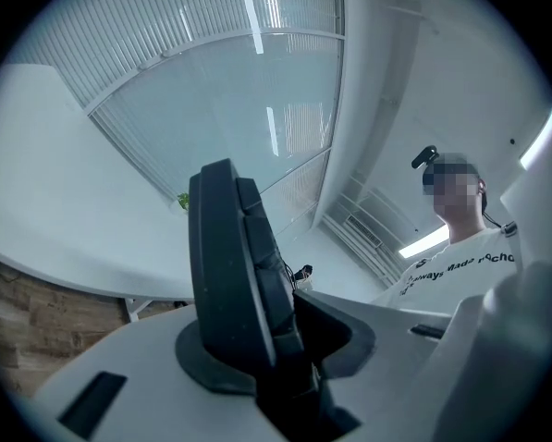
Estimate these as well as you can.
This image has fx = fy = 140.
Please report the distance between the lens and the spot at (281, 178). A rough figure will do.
129cm
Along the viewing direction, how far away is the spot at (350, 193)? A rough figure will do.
274cm
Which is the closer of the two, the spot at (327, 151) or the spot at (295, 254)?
The spot at (327, 151)
